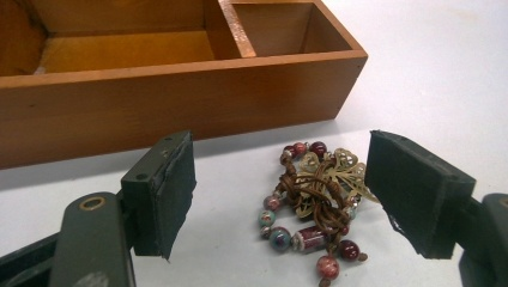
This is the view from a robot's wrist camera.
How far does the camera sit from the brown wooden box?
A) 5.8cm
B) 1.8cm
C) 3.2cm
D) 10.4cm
D)
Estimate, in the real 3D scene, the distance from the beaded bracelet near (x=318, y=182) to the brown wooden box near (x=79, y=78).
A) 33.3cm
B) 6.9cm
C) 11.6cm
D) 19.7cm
C)
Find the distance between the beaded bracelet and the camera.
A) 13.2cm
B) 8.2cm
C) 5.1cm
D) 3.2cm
A)
